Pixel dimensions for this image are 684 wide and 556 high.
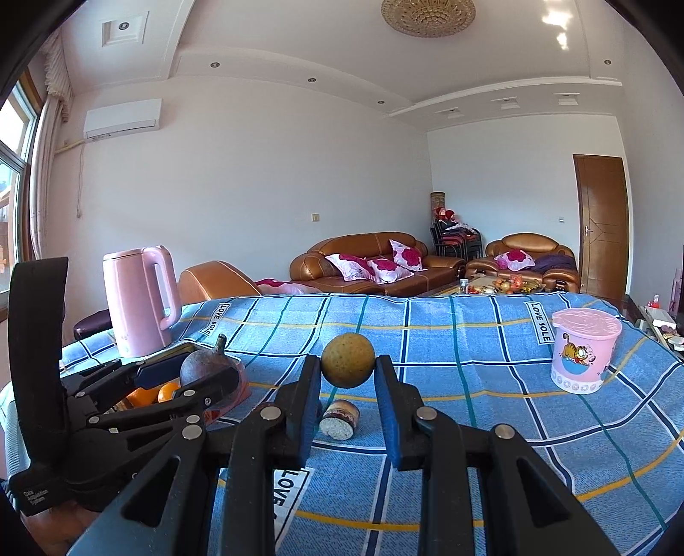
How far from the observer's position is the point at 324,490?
0.164 meters

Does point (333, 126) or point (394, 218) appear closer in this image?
point (333, 126)

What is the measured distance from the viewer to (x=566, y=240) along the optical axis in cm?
273.2

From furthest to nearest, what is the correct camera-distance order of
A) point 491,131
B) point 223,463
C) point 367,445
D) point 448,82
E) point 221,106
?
point 491,131, point 448,82, point 221,106, point 367,445, point 223,463

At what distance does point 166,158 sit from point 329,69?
199.2 centimetres

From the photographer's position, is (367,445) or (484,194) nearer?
(367,445)

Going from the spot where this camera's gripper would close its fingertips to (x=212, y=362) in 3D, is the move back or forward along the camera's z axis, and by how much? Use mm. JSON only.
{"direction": "forward", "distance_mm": 38}

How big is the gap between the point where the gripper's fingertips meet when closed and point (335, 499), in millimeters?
122

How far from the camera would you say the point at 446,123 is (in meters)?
3.555

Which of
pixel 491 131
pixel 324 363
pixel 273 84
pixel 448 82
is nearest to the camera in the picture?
pixel 324 363

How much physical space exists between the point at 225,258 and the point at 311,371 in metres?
2.480

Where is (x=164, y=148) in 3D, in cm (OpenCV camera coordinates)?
(-165.4, -133.9, 170.3)

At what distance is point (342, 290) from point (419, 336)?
5.756 feet

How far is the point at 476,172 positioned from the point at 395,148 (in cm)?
139.5

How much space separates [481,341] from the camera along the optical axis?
355 mm

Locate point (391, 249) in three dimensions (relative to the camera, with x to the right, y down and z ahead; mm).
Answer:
(570, -552, 3184)

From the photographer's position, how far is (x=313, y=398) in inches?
3.69

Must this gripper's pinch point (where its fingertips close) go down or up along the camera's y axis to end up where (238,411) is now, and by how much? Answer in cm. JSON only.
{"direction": "down", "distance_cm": 10.0}

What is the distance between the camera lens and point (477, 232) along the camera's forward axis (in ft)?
12.158

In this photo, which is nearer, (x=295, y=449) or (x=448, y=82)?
(x=295, y=449)

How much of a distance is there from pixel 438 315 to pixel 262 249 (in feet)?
7.788

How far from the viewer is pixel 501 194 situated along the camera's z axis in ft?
11.029

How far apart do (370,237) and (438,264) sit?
97.0 centimetres

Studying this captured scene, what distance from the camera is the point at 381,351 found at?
0.379 meters

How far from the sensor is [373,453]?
20.1 cm

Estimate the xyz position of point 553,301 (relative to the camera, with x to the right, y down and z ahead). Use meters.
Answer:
(0.377, 0.012, 0.366)

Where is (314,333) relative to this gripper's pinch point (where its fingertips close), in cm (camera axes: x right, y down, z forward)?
(-5.3, 2.9, 30.8)
